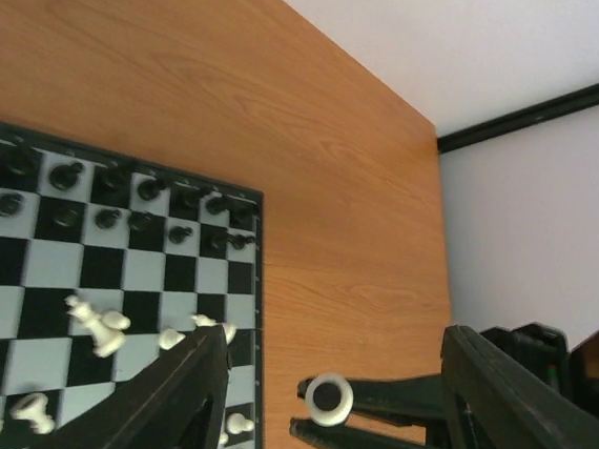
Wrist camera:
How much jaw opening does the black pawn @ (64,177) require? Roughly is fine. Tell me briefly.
The span of the black pawn @ (64,177) from edge to edge is 20 mm.
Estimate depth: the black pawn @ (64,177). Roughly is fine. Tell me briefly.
Measured from the camera, the black pawn @ (64,177) is 288 mm away.
